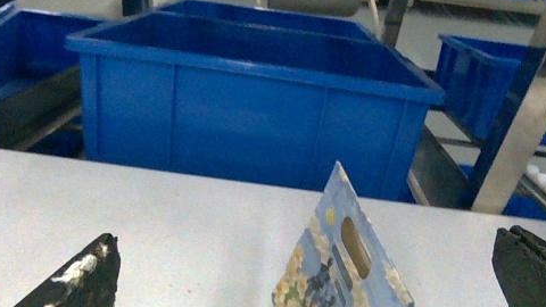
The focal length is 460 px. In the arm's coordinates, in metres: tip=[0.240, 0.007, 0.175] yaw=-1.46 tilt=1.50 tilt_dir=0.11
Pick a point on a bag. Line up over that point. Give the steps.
Bag: at (342, 306)
Going straight down, the gripper lands: below the picture
Error right in the picture ≈ 0.053 m
Error up in the picture ≈ 0.118 m
Picture right, in the arm's axes = (cos(yaw), sin(yaw)) = (cos(-1.46), sin(-1.46)) = (0.111, -0.994)
Picture up, in the arm's axes = (-sin(yaw), cos(yaw)) = (0.994, 0.111)
Move = error right × picture right + error up × picture up = 0.053 × (0.111, -0.994) + 0.118 × (0.994, 0.111) = (0.123, -0.040) m
New position = tip + move = (0.240, 0.007) + (0.123, -0.040) = (0.363, -0.033) m
Distance to move = √(0.123² + (-0.040)²) = 0.129 m
Lined up to begin with (within 0.02 m)? 0.129 ≥ 0.02, so no
